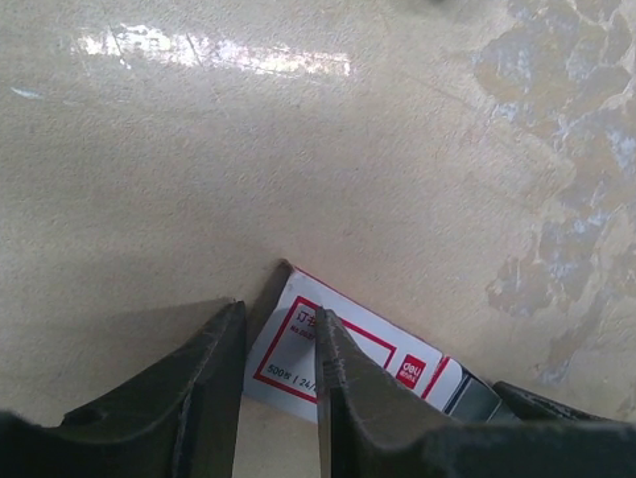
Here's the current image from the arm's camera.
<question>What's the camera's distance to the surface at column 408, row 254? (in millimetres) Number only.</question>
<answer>176</answer>
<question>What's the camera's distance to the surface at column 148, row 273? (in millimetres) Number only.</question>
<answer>137</answer>
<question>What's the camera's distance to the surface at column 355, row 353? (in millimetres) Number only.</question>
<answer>108</answer>
